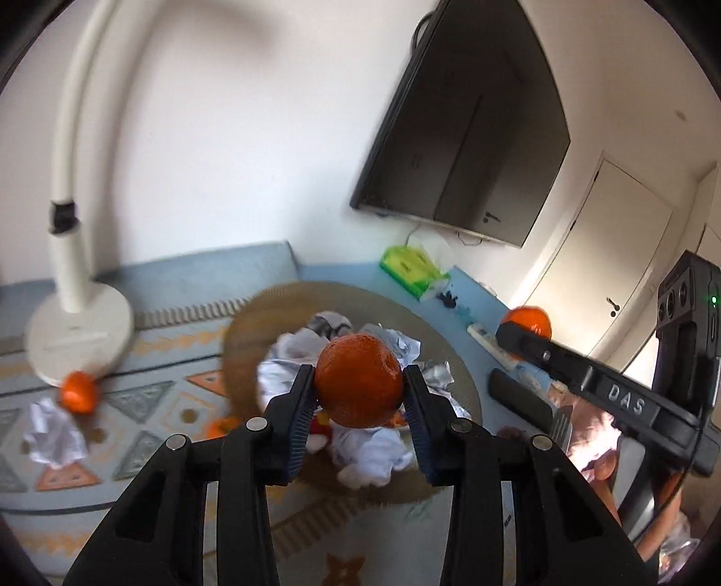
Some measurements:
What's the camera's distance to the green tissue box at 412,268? about 582 millimetres
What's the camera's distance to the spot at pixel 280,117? about 301 millimetres
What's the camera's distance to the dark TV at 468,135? about 399 millimetres
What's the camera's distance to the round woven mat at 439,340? about 341 millimetres
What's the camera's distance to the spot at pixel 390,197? about 393 millimetres
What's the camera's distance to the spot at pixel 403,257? about 603 millimetres
